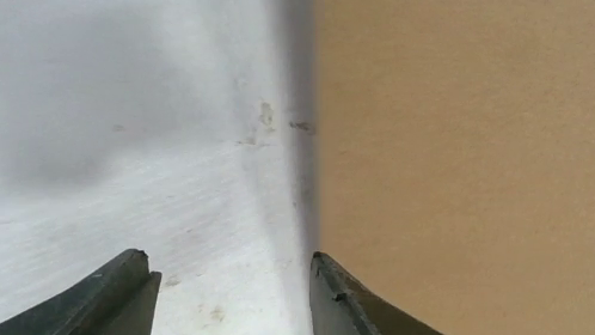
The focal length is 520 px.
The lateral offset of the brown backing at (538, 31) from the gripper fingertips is 4.5 inches to the right.
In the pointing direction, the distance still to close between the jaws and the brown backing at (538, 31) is 3.6 inches.
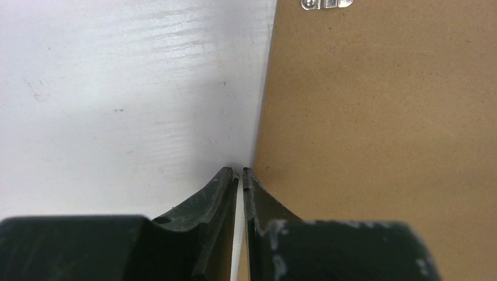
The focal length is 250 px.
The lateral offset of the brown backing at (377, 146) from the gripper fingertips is 3.2 inches to the right.
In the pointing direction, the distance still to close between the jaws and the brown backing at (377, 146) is 0.5 inches.
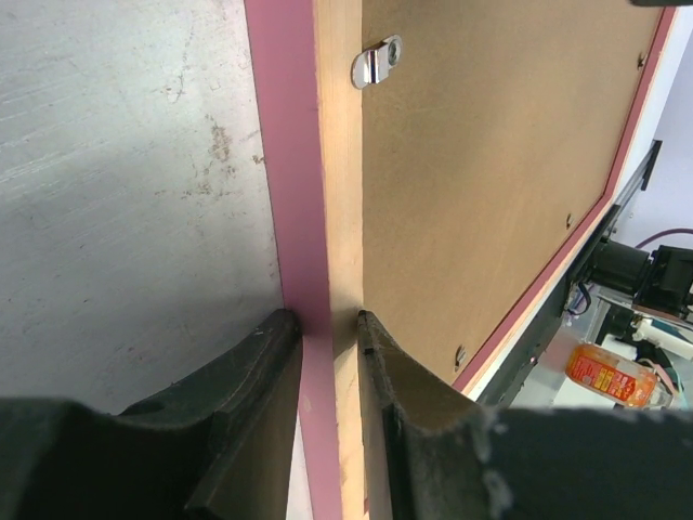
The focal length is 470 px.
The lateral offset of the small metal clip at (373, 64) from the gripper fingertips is 0.5 inches to the right.
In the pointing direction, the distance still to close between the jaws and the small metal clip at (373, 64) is 0.9 inches.
